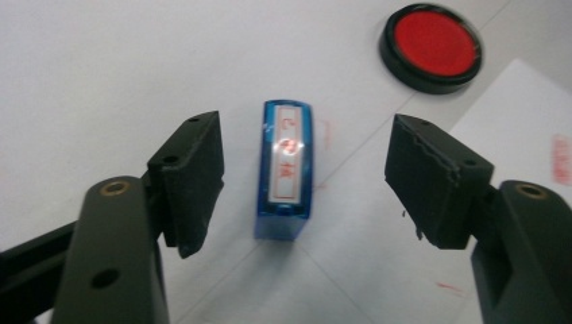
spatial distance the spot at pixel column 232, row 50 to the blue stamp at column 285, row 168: 12.0 cm
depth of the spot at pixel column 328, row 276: 14.3 cm
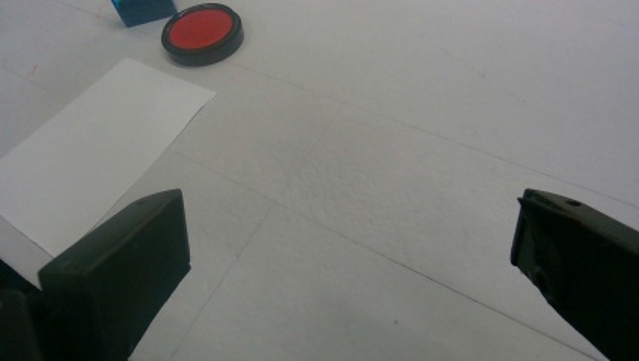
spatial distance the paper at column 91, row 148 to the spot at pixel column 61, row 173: 2.5 cm
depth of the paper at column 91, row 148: 23.3 cm
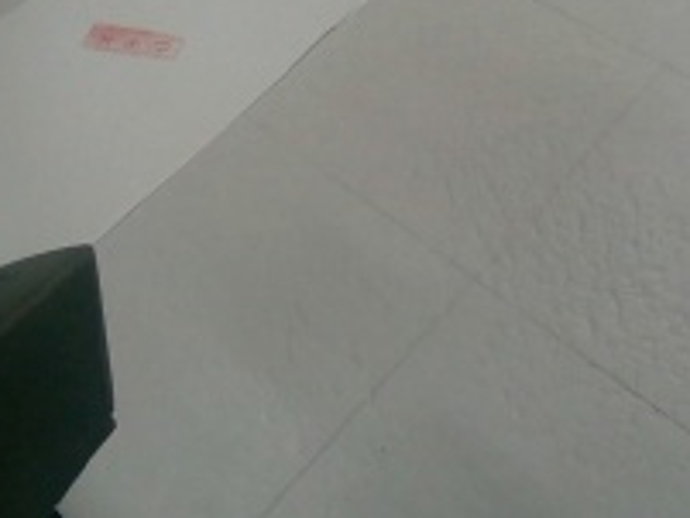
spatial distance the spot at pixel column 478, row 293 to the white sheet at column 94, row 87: 14.4 cm
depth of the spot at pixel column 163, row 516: 17.9 cm
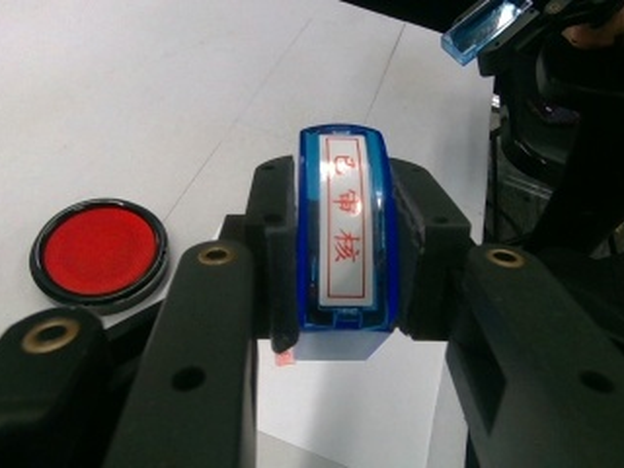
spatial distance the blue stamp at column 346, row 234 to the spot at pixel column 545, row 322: 3.8 cm
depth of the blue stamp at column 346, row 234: 8.5 cm
